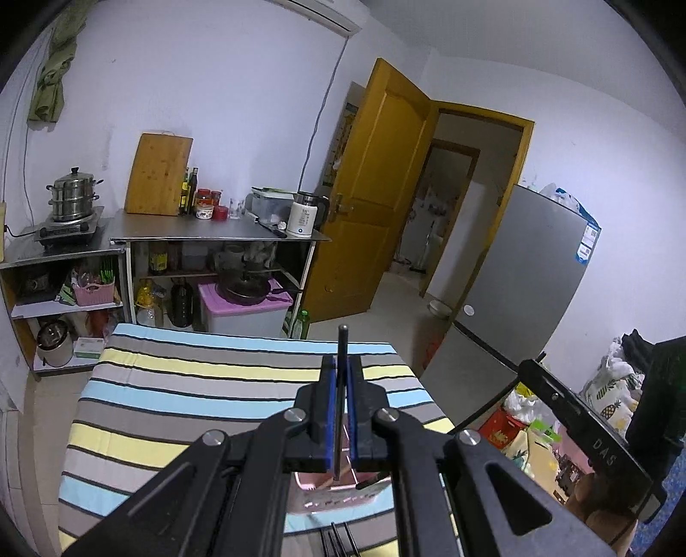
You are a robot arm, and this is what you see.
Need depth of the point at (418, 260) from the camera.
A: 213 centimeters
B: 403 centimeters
B

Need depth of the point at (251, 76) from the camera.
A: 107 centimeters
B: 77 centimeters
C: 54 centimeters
A

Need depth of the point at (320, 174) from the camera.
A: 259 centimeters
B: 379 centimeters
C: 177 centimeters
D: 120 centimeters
C

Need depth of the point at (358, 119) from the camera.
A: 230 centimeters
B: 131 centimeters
B

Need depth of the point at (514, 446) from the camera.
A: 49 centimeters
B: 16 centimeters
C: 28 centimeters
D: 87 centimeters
D

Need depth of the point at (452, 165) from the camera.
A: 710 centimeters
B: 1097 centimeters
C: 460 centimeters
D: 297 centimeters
D

